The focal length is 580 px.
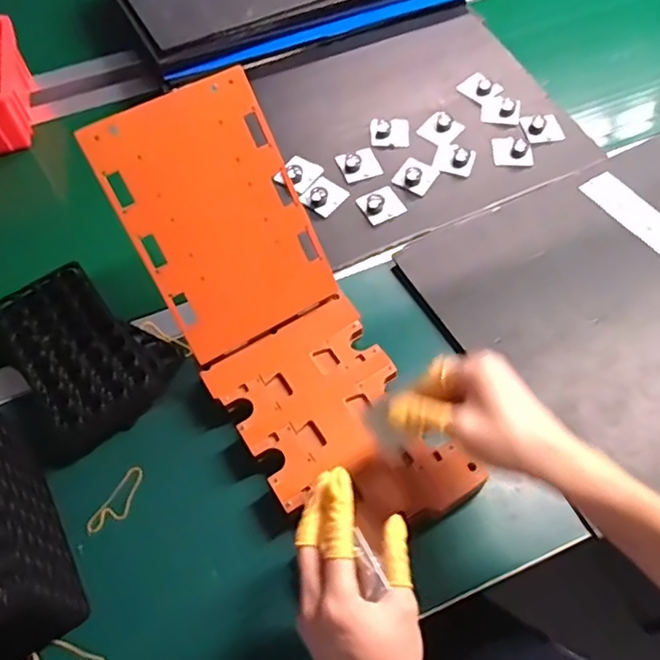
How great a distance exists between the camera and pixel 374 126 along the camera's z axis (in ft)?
2.470

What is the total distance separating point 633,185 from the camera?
69.0 cm

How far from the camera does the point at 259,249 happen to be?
559mm

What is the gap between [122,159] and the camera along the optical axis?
500mm

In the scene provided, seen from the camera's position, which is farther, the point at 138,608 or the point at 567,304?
the point at 567,304

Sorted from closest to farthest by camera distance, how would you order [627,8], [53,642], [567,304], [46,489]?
[53,642]
[46,489]
[567,304]
[627,8]

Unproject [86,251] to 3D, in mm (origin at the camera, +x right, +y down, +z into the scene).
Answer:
(-400, -129, 947)

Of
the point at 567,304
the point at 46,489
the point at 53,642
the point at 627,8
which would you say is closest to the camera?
the point at 53,642

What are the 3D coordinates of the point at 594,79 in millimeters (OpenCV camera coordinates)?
(683, -647, 1492)

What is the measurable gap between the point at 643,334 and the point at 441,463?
0.264 meters

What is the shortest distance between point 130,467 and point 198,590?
0.425 ft

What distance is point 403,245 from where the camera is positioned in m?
0.672

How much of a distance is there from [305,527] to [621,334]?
0.387m

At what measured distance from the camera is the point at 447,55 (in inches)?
33.04

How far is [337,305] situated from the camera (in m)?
0.600

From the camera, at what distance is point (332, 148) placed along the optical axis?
0.750 m

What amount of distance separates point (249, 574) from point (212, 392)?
17.1 centimetres

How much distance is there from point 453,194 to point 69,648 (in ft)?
2.009

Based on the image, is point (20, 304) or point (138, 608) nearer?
point (138, 608)

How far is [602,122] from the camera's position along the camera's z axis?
156.2 centimetres

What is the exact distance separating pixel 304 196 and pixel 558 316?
32.2 cm

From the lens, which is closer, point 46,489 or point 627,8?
point 46,489

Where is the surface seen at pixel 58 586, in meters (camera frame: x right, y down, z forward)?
(-0.212, 0.201, 0.451)
